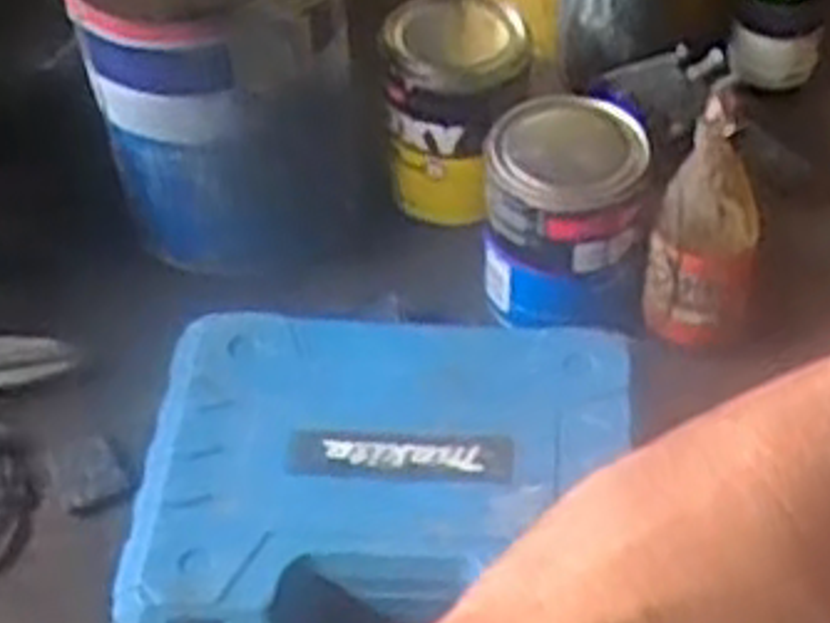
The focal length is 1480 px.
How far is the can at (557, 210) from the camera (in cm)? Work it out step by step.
Edges: (568, 94), (568, 326)
Physical span ≈ 15.1 cm
Span in pixels = 326 - 94 = 232 px
Depth = focal length × physical span / span in pixels = 1480 × 15.1 / 232 = 96.3 cm
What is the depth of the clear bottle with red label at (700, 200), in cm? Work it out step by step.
Edges: (726, 83), (689, 349)
Physical span ≈ 16.6 cm
Span in pixels = √((726 - 689)² + (349 - 83)²) = 269 px
Depth = focal length × physical span / span in pixels = 1480 × 16.6 / 269 = 91.3 cm
